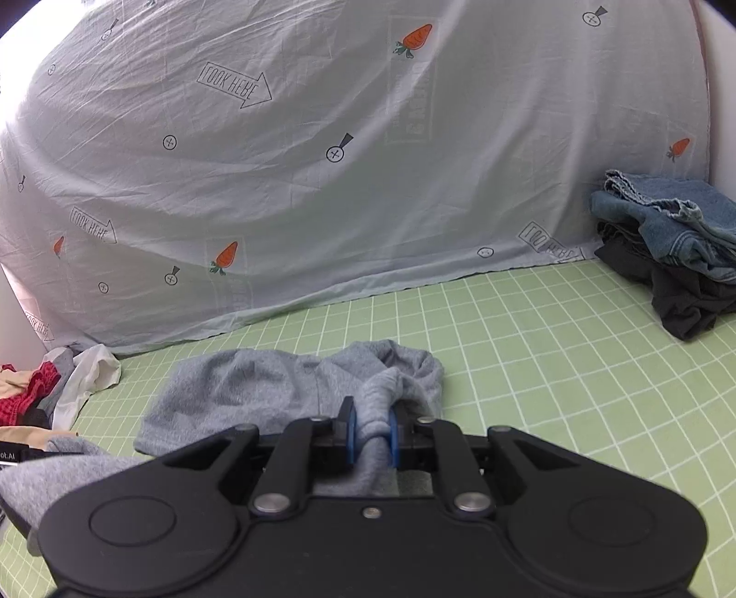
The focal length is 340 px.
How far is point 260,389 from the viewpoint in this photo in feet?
1.111

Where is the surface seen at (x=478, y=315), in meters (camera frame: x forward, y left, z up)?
(0.449, -0.138, 0.006)

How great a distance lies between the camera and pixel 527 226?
1.703 ft

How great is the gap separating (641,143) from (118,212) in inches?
36.49

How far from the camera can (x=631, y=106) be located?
340 millimetres

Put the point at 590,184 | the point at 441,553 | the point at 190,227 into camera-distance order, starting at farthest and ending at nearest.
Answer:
the point at 190,227
the point at 590,184
the point at 441,553

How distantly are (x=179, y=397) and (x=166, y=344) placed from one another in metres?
0.368

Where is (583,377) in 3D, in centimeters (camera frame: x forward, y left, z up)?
(31.0, -21.8, -6.0)

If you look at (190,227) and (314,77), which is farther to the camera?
(190,227)

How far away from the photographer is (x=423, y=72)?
39.8 centimetres

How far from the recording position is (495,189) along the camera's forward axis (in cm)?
49.1

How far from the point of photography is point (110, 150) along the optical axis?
1.446 feet

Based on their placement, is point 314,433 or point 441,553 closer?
point 441,553

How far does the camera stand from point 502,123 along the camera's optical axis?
431 millimetres

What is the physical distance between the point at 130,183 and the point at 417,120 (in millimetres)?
520

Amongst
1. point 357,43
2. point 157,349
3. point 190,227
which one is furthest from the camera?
point 157,349

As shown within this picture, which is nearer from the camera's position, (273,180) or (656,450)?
(656,450)

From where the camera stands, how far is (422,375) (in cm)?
35.4

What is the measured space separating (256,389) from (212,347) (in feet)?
0.913

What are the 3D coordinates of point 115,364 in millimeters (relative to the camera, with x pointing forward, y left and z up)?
(546, 529, -90)

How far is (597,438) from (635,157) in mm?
457

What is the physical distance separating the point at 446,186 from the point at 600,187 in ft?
0.847

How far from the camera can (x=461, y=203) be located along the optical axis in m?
0.517
